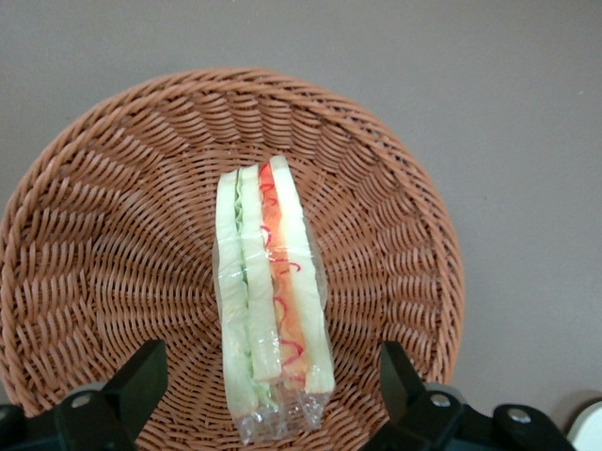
Locate the sandwich and estimate the distance from the camera (centimeters).
=> x=267, y=300, 16 cm
What distance is the woven basket near x=112, y=236 from the camera at in centimeters? A rough figure will do.
=> approx. 26 cm
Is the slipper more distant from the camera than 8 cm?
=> I'd need a view that shows the slipper, and this one doesn't.
